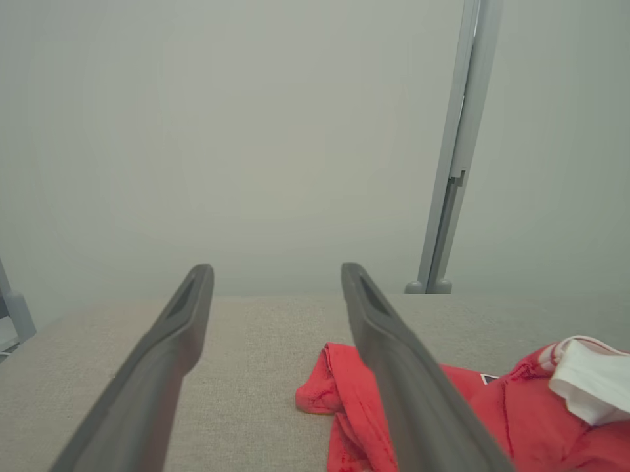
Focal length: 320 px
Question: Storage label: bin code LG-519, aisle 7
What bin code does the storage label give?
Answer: LG-519

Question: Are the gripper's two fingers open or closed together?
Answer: Open

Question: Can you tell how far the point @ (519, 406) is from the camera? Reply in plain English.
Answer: About 23.6 centimeters from the camera.

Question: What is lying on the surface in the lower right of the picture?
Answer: It is a piece of red fabric with some white material on it.

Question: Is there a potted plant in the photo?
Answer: No, there is no potted plant in the photo.

